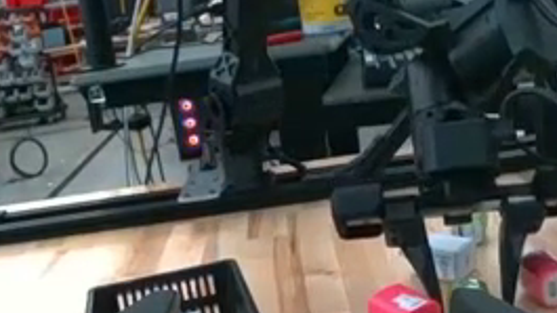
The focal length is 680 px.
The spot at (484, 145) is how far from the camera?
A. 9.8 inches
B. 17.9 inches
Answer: B.
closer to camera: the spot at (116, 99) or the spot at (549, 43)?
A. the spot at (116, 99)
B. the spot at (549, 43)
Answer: B.
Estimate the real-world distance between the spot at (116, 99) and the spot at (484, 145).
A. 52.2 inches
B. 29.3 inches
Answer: B.
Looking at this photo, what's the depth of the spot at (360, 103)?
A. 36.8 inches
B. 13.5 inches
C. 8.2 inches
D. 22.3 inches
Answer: A.
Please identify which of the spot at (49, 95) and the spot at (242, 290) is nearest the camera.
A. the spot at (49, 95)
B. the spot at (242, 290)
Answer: B.
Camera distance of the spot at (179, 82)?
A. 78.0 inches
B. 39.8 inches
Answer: B.
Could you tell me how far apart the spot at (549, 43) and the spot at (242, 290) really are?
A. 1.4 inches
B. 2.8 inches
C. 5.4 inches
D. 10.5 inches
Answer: D.
